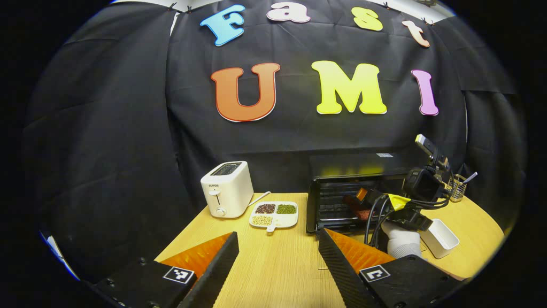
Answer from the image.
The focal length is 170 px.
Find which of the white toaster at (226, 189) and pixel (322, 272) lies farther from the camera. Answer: white toaster at (226, 189)
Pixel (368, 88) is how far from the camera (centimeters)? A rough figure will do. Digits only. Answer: 61
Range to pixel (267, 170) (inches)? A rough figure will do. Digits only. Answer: 28
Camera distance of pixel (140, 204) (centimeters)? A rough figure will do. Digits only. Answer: 50
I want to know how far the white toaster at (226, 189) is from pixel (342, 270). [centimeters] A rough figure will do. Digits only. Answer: 44
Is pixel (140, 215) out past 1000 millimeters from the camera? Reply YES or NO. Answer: NO.
